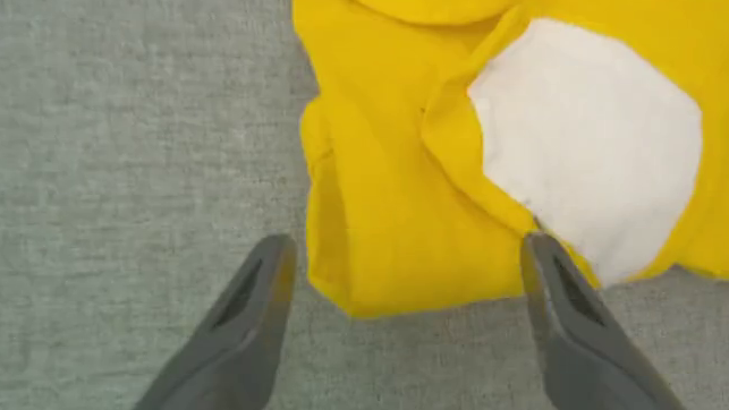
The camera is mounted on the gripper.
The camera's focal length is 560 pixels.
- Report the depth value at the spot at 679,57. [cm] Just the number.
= 15.0
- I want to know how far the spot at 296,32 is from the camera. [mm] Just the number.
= 135
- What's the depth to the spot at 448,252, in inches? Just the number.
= 4.5
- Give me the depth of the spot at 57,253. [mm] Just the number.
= 122
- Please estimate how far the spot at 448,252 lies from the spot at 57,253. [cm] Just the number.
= 8.0
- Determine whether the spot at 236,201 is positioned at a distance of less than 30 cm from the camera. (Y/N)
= Y
